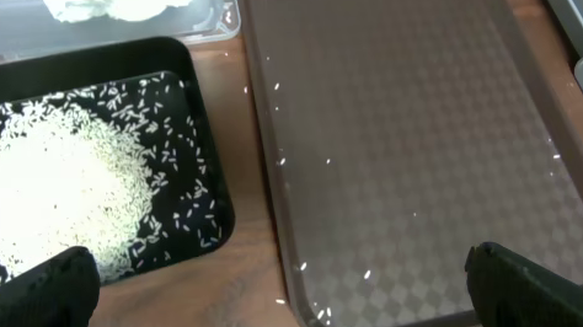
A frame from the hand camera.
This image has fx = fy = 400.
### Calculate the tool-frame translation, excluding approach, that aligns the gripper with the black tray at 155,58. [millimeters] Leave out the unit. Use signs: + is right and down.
[-112, 32]

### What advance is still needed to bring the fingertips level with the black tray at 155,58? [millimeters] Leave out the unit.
277

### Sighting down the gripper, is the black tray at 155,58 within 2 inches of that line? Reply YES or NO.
NO

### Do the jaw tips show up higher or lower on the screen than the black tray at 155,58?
lower

